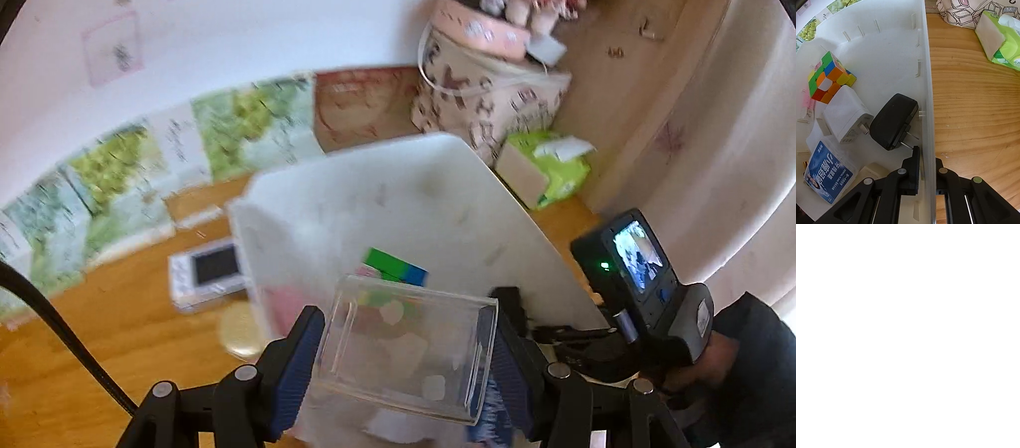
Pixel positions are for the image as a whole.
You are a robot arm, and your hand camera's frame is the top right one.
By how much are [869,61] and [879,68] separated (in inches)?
0.97

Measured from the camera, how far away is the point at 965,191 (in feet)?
0.18

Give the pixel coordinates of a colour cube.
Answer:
(828, 78)

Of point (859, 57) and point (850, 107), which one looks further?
point (859, 57)

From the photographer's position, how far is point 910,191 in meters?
0.07

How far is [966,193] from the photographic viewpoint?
0.06 m

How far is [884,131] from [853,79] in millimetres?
99

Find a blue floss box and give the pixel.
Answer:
[828, 173]

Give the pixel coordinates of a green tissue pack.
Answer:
(1013, 46)

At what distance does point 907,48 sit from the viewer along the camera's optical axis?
0.16 m

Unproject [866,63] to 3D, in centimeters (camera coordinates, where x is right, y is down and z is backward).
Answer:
(-7.1, -8.2, -16.5)

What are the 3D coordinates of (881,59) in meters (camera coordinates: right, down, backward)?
(-0.045, -0.085, -0.163)

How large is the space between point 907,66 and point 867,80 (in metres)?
0.06

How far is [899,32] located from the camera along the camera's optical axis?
0.566ft

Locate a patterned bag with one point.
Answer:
(973, 8)

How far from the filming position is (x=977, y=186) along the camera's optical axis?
5.3 centimetres

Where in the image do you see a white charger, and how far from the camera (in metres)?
(848, 116), 0.120 metres

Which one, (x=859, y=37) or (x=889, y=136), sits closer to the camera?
(x=889, y=136)

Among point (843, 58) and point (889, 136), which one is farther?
point (843, 58)

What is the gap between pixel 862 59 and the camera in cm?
16.8

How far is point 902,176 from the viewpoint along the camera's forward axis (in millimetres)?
74

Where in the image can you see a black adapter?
(893,121)

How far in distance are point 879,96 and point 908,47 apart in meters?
0.09
